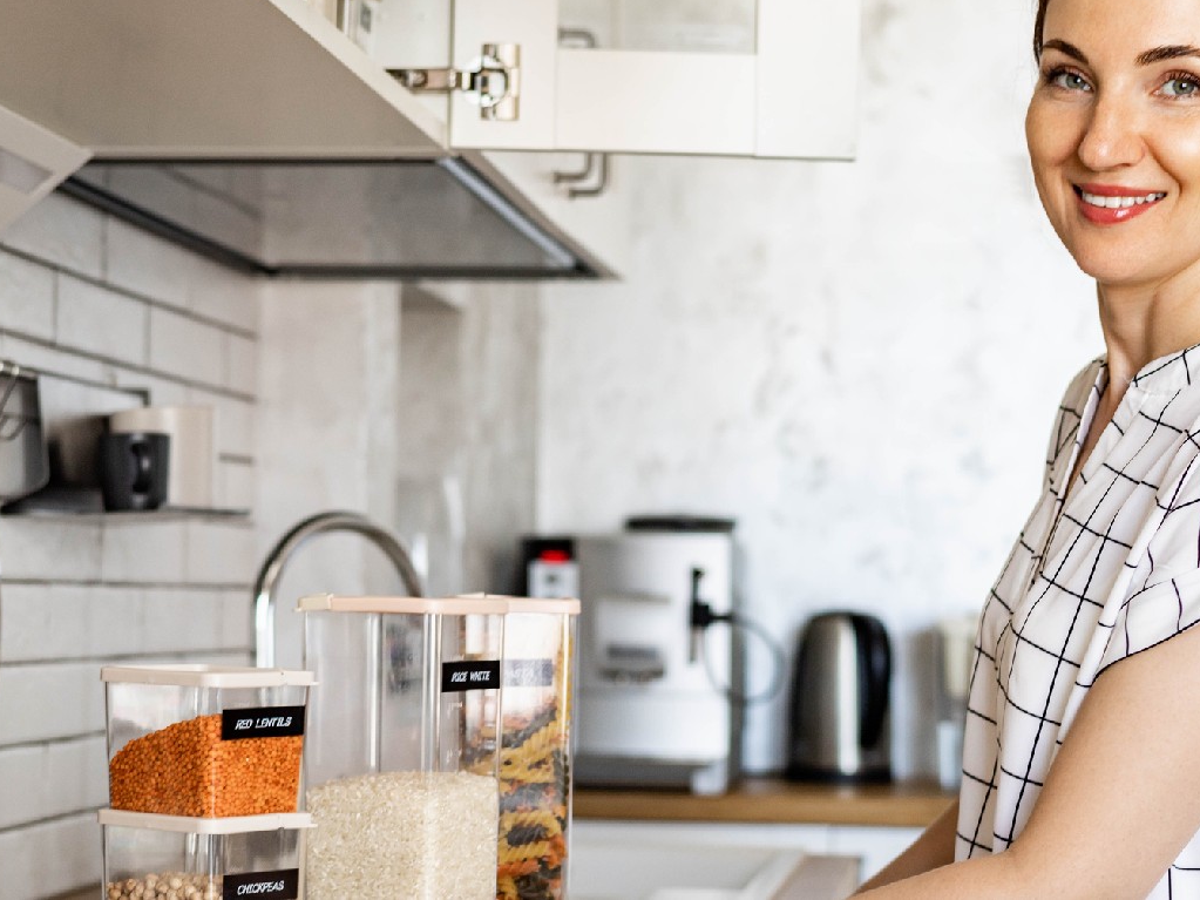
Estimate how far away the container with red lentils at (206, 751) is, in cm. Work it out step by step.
Edge pixels: (107, 739), (305, 739)
Physical size ~ 10.6 cm
Size in the image = 305 - 107 = 198 px
Focal length ~ 1710 px
Distance = focal length * physical size / size in the image = 1710 * 10.6 / 198 = 91.5 cm
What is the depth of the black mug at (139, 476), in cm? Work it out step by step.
Edge pixels: (134, 432), (134, 511)
Physical size ~ 7.4 cm
Size in the image = 511 - 432 = 79 px
Distance = focal length * physical size / size in the image = 1710 * 7.4 / 79 = 160.2 cm
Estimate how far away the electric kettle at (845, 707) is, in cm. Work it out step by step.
Edge pixels: (840, 611), (838, 782)
Physical size ~ 29.8 cm
Size in the image = sqrt((840 - 838)**2 + (782 - 611)**2) = 171 px
Distance = focal length * physical size / size in the image = 1710 * 29.8 / 171 = 298.0 cm
